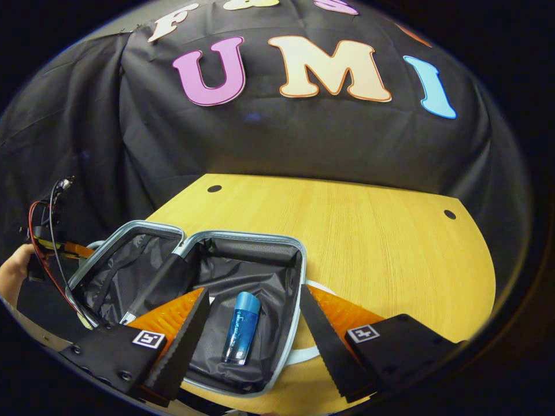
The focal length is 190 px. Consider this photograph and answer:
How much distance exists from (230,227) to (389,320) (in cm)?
45.4

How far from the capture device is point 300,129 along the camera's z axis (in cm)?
56.7

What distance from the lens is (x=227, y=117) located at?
570 millimetres

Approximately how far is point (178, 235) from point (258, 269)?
0.671 ft

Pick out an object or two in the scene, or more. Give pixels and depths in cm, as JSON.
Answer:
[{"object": "light blue suitcase", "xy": [240, 238], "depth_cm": 33.6}, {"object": "blue skin care bottle", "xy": [240, 327], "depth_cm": 22.0}, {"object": "wooden table", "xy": [373, 242], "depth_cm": 40.7}]

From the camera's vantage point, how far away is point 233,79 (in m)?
0.47

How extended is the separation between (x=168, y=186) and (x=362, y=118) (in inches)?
35.54

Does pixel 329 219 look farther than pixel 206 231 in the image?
Yes

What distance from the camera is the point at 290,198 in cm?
58.9

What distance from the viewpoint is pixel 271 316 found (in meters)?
0.26

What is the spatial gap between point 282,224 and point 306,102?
0.44 m

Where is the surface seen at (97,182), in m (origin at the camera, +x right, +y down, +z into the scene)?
(-0.799, -0.145, 0.528)

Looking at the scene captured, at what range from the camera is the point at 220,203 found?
58.2 cm

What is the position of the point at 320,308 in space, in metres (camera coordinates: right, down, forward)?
(0.031, 0.074, 0.104)

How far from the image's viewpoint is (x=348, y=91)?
1.476 ft

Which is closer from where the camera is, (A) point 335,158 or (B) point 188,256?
(B) point 188,256

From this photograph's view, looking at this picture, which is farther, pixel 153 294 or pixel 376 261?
pixel 376 261

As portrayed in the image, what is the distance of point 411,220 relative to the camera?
466 millimetres
